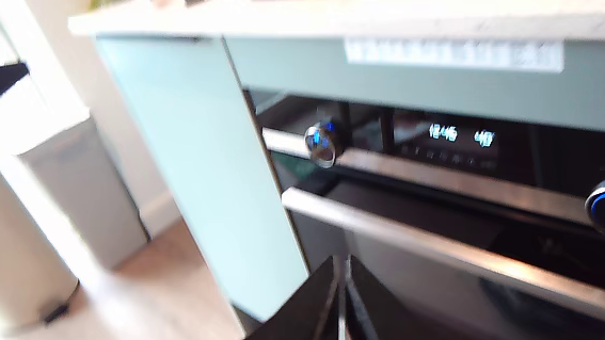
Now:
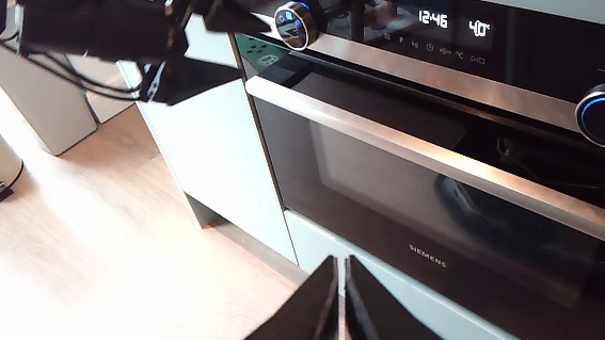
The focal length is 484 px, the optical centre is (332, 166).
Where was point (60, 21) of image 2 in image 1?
moved
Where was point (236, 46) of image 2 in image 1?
[271, 164]
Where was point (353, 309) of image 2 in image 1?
on the gripper
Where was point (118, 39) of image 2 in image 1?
moved
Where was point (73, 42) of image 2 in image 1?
moved
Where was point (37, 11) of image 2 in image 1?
moved
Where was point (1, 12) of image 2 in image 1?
moved
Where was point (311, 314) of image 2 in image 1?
on the gripper
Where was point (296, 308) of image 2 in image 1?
on the gripper
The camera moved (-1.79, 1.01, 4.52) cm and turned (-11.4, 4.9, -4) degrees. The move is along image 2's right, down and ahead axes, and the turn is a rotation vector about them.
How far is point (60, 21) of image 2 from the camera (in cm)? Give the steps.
In image 1: it moved, so can't triangulate
Depth ≈ 37.8 cm
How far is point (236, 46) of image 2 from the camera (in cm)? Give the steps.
In image 1: (271, 164)
Lens distortion: small
Corrected for the turn = (271, 164) rotated by (11.4, -4.9, 4) degrees = (230, 60)
Shift in y = 60 - 46 = 14 px
Pixels from centre = 60 - 166 = -106 px
Depth = (focal length × move down - pixels from centre × move ahead) / shift = (484 × 1.01 - (-106) × 4.52) / 14 = (488.84 - (-479.12)) / 14 = 967.96 / 14 = 69.1 cm
